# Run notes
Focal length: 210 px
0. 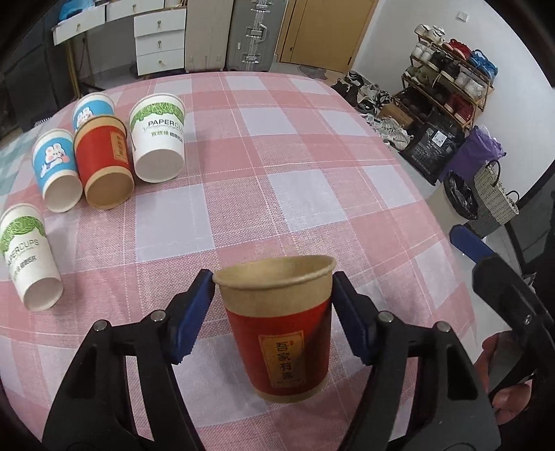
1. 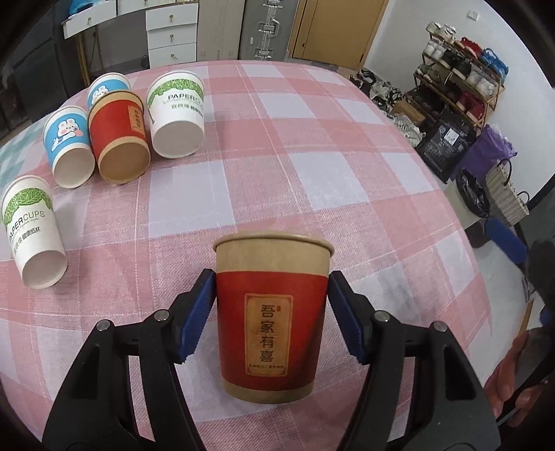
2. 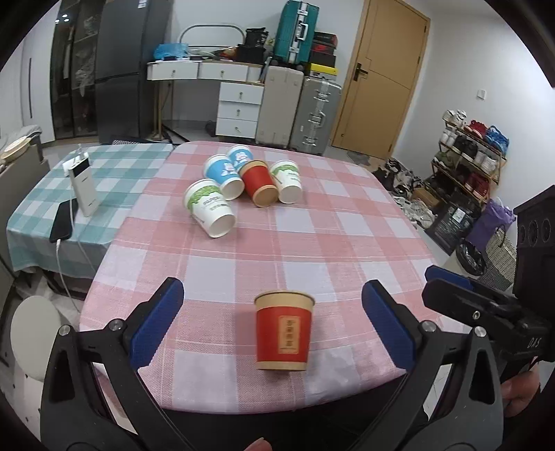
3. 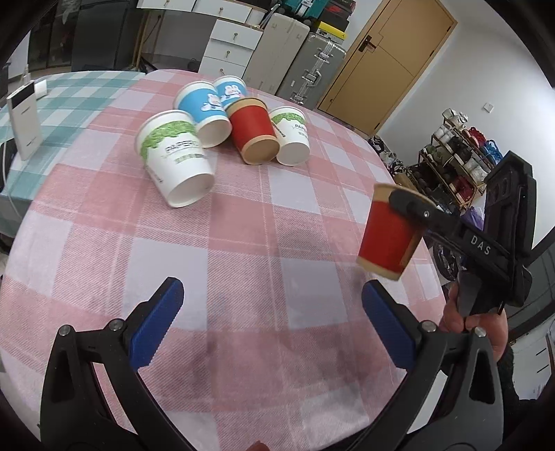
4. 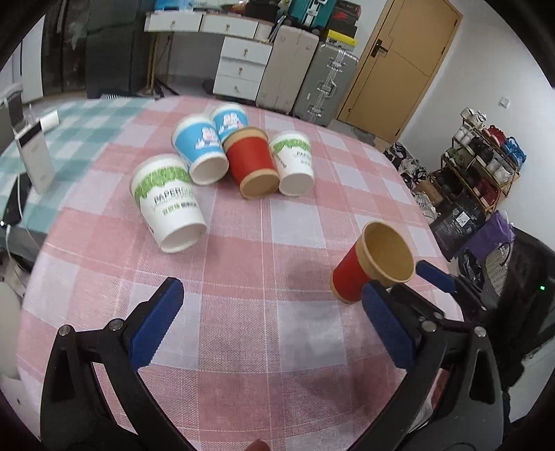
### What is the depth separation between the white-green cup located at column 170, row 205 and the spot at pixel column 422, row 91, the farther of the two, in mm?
1568 mm

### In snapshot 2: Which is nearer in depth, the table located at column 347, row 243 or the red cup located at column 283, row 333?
the red cup

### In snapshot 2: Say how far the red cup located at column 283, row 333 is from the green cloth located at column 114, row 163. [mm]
825 mm

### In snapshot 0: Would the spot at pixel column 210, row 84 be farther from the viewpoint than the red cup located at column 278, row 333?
yes

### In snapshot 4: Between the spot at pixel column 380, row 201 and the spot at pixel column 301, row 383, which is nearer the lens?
the spot at pixel column 301, row 383

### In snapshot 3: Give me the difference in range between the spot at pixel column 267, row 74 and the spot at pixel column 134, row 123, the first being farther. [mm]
1132 mm

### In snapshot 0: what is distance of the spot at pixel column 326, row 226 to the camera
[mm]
223 mm

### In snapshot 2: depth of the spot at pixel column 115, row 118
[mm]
1385 mm

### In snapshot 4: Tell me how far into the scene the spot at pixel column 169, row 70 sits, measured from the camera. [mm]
1533 mm

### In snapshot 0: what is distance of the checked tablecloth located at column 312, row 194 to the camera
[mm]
242 mm

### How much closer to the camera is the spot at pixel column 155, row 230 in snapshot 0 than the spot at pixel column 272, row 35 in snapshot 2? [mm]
1275 mm

